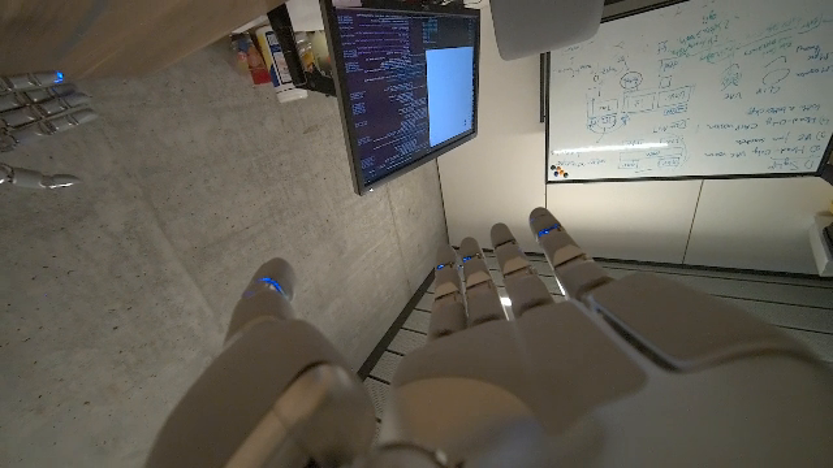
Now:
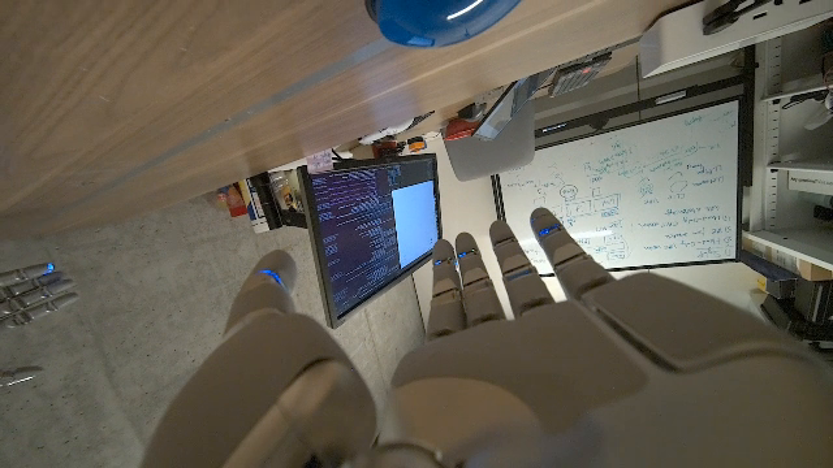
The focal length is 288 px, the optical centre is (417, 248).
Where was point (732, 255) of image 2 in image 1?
[813, 168]
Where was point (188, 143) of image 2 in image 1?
out of view
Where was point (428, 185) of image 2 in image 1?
[468, 51]
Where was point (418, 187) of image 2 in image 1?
[456, 52]
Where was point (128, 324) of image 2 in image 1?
[170, 183]
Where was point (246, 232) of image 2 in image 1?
[271, 103]
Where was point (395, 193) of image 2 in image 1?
[429, 53]
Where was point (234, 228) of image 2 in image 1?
[259, 98]
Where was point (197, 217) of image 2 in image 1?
[220, 80]
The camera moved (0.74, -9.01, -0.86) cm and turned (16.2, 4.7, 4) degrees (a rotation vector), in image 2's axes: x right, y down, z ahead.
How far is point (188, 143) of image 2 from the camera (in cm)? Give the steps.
In image 1: out of view, so can't triangulate
Estimated depth ≈ 31.8 cm
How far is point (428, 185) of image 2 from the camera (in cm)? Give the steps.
In image 1: (468, 51)
Lens distortion: small, but non-square pixels can throw off triangulation
Estimated depth ≈ 110.0 cm
